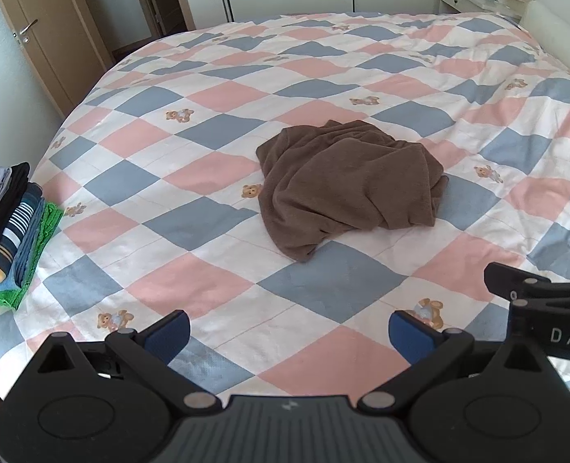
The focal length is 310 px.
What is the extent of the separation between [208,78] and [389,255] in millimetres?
710

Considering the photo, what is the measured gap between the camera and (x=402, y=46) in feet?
2.848

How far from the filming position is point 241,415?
0.174 feet

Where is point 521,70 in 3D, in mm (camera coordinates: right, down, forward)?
(690, -481, 592)

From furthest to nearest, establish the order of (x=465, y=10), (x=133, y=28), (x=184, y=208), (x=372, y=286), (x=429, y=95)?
(x=133, y=28) > (x=465, y=10) > (x=429, y=95) > (x=184, y=208) > (x=372, y=286)

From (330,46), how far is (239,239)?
2.593 ft

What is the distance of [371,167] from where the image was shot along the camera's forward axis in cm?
46.1

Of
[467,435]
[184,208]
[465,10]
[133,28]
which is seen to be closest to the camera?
[467,435]

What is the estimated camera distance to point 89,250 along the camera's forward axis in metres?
0.527

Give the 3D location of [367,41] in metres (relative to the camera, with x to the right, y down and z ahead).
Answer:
(0.286, -0.669, 0.893)

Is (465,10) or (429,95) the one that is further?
(465,10)

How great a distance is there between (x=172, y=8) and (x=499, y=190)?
171.79 inches

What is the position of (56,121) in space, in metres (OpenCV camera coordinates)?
(-1.637, -0.801, 1.621)

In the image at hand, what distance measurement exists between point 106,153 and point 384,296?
0.734 m

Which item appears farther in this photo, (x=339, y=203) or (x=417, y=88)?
(x=417, y=88)

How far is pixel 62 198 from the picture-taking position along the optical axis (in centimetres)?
64.4

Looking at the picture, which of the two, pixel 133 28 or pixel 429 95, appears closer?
pixel 429 95

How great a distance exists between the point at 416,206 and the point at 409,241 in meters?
0.062

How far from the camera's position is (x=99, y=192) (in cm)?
63.3

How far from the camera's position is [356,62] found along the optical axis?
2.674 ft

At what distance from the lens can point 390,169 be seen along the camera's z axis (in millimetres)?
451

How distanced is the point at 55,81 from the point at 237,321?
2.123 metres

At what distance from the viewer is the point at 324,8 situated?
1714mm
